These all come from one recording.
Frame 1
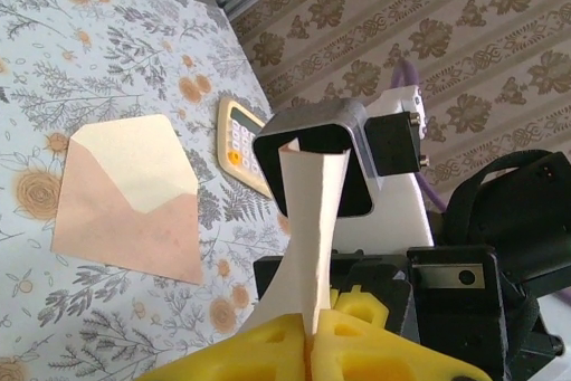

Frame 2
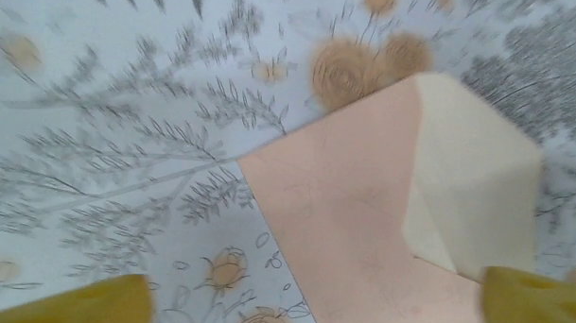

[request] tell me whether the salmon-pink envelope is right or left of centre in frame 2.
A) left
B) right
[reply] B)
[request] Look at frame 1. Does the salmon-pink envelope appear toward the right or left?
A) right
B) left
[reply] B)
